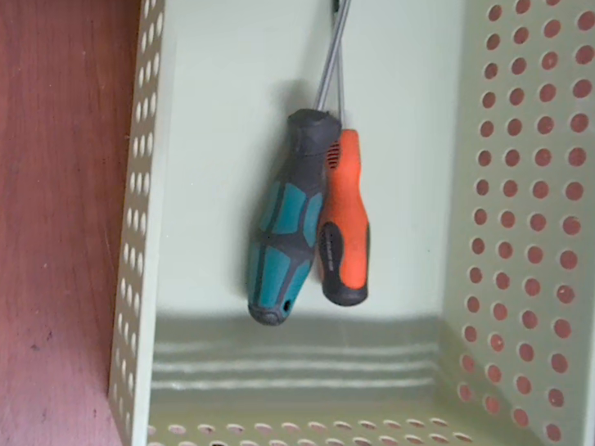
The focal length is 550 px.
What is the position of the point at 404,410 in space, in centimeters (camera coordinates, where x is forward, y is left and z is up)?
(33.4, -5.1, -9.2)

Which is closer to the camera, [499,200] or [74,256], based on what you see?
[74,256]

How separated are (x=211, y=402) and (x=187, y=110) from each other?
0.139 meters

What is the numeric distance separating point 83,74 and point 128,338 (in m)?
0.118

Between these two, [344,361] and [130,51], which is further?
[344,361]

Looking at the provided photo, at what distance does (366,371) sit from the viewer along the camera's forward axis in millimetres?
332

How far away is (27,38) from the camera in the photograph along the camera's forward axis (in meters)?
0.228

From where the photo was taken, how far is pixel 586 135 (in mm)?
295

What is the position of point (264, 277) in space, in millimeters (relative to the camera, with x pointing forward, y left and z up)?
(272, 18, -24)

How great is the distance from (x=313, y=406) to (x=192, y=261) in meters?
0.099

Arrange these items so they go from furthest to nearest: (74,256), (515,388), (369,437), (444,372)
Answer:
(444,372)
(515,388)
(369,437)
(74,256)

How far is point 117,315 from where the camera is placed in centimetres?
24.6

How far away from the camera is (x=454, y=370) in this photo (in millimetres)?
347

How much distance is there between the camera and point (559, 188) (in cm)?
30.3

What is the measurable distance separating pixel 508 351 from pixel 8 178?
0.854ft

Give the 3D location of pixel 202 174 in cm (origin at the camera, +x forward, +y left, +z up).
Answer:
(27.6, 4.9, 2.3)

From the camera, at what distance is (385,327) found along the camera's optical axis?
33.6cm

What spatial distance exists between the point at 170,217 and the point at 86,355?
0.245ft

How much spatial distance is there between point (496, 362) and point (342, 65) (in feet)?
0.537

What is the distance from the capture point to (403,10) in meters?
0.327

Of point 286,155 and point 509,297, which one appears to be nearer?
point 286,155

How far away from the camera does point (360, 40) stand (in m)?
0.315

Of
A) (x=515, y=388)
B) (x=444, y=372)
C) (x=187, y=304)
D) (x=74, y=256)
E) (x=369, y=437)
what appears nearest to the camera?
(x=74, y=256)
